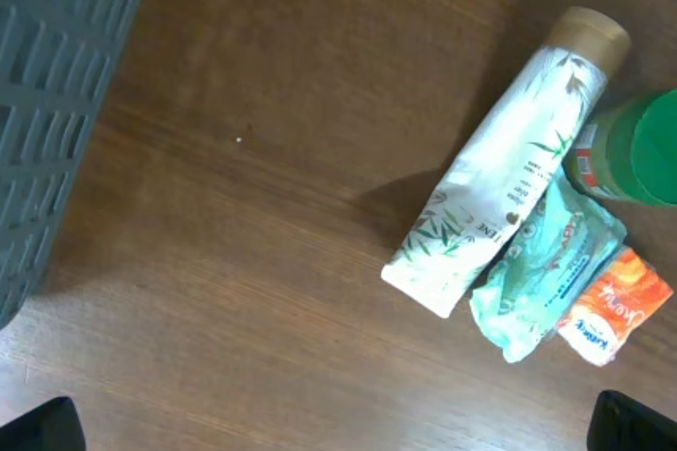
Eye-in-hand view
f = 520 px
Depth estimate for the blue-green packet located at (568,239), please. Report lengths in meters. Estimated at 0.329 m.
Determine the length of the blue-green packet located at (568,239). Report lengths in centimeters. Maybe 12.0 cm.
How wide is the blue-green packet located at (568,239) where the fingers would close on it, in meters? About 0.057 m across.
